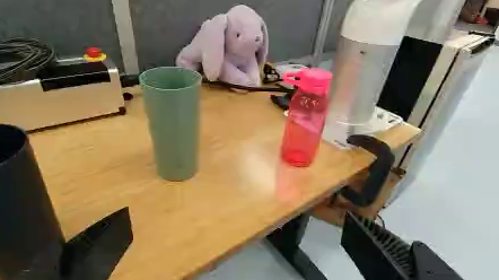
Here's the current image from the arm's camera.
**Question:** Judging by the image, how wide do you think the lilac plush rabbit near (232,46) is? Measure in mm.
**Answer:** roughly 214mm

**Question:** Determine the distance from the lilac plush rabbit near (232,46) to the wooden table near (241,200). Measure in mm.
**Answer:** roughly 428mm

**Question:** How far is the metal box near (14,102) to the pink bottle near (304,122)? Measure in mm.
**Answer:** roughly 508mm

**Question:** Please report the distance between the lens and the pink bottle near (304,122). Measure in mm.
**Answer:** roughly 453mm

